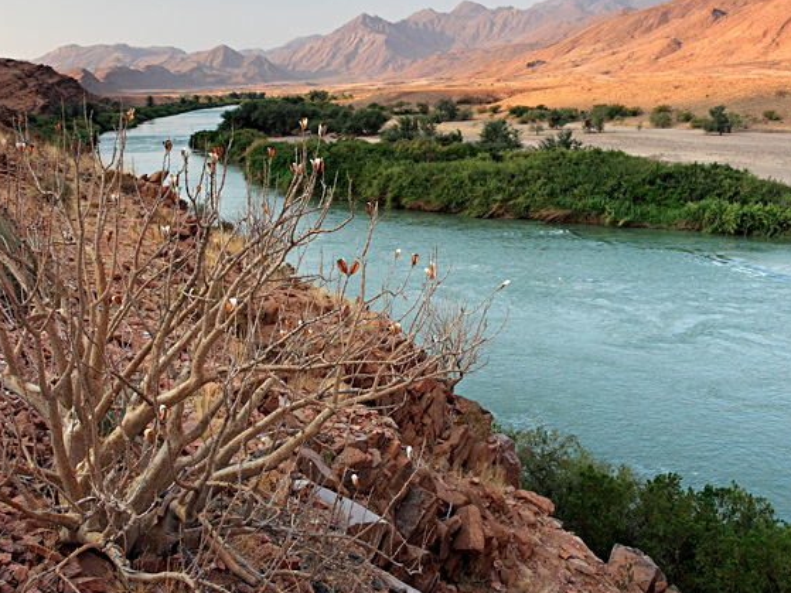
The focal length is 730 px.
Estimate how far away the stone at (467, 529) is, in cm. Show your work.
Edges: (470, 503), (470, 553)
True size ≈ 28.7 cm
Size in pixels = 553 − 503 = 50 px
Distance = focal length × true size ÷ size in pixels = 730 × 28.7 ÷ 50 = 419.0 cm
